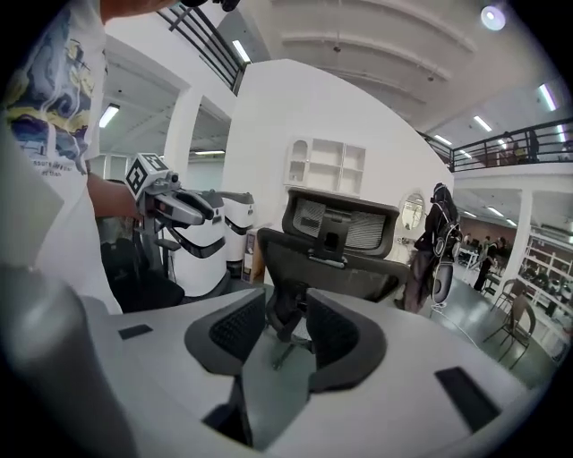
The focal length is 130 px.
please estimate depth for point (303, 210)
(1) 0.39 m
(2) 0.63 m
(1)

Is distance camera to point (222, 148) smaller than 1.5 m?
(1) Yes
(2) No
(2)

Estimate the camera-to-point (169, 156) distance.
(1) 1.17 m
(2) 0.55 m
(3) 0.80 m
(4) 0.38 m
(1)

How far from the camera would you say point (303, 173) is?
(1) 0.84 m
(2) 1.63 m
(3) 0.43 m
(2)

